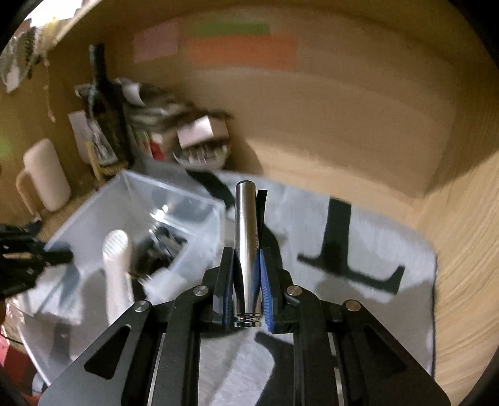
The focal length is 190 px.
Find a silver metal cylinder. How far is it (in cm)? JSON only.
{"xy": [246, 264], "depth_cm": 10.8}
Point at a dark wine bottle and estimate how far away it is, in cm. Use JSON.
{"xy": [106, 113], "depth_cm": 22.5}
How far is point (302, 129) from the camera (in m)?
0.318
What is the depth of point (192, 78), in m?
0.322
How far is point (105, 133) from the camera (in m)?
0.241
